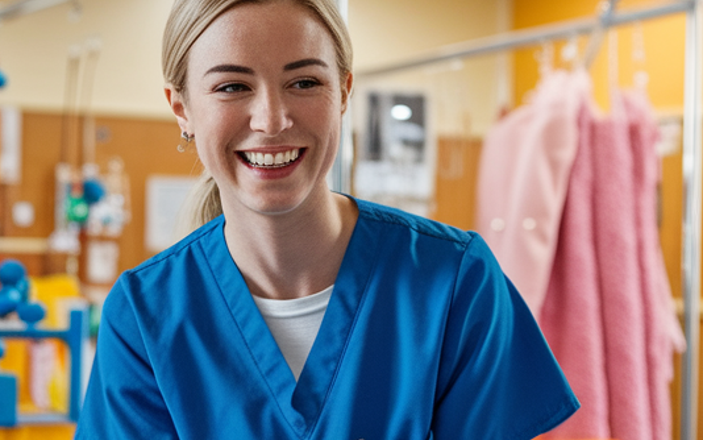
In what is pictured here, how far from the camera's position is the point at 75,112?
6559 mm

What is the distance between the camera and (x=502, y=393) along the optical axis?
139 centimetres

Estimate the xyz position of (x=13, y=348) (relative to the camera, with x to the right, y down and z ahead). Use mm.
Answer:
(-1065, 403, 4178)

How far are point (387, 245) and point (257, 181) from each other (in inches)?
6.4

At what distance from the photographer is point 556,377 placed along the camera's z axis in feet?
4.66

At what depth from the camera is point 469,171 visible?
15.6ft

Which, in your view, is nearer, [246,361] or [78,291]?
[246,361]

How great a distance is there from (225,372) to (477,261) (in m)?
0.30

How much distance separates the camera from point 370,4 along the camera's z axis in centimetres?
706

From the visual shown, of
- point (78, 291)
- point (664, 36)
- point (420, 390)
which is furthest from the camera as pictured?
point (664, 36)

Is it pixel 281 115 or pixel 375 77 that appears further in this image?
pixel 375 77

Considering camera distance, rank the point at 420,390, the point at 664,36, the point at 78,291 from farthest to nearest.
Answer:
the point at 664,36 → the point at 78,291 → the point at 420,390

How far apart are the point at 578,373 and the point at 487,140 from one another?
29.4 inches

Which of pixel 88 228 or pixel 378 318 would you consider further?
pixel 88 228

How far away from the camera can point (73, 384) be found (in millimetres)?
3310

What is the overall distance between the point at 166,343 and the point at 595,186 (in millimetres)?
2514

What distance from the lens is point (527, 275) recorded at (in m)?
3.66

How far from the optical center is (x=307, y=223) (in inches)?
57.3

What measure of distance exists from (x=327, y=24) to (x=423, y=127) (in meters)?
2.75

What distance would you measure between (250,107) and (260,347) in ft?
0.85

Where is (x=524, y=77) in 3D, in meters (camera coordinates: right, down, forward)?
(0.86, -0.71, 6.84)

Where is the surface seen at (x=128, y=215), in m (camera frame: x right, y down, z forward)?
(-1.09, -0.02, 6.51)

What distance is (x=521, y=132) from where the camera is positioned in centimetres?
379
